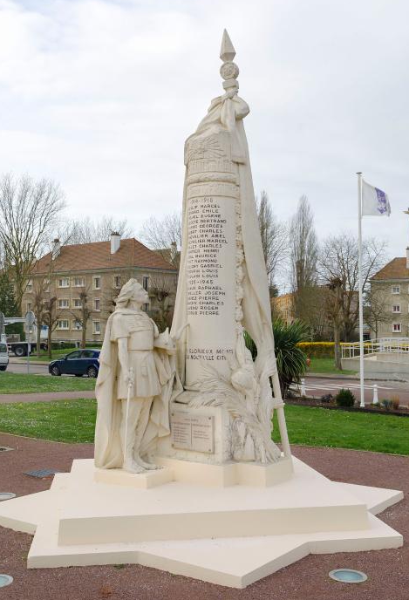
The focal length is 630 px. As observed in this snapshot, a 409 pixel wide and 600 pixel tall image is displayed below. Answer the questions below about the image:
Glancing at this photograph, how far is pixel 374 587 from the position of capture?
5434 millimetres

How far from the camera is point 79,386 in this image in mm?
23908

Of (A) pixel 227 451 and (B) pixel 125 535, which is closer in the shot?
(B) pixel 125 535

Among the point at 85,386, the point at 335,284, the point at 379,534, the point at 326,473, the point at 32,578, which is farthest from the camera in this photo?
the point at 335,284

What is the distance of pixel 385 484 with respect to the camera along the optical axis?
30.0 feet

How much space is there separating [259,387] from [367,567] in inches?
109

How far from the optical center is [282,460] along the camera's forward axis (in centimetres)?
797

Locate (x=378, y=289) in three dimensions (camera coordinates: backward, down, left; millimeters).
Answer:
(-55544, -875, -15214)

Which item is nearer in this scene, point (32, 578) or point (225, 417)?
point (32, 578)

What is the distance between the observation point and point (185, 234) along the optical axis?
863cm

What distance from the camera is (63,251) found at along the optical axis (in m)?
63.9

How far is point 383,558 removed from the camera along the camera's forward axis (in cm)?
616

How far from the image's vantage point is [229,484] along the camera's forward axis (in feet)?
24.7

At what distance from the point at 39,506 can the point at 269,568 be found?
3134 millimetres

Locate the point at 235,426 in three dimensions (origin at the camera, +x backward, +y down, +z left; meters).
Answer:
(-7.86, 1.59, -0.39)

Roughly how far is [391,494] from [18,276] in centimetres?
4413

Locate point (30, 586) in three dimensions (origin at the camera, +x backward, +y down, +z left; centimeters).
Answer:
(-539, 248, 151)

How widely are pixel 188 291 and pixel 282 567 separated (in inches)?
149

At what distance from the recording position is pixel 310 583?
549 cm

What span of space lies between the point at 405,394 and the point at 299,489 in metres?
16.6

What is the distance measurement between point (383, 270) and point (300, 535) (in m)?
62.5

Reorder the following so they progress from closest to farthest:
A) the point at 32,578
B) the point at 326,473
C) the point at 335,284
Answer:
the point at 32,578 → the point at 326,473 → the point at 335,284

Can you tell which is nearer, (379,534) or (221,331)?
(379,534)
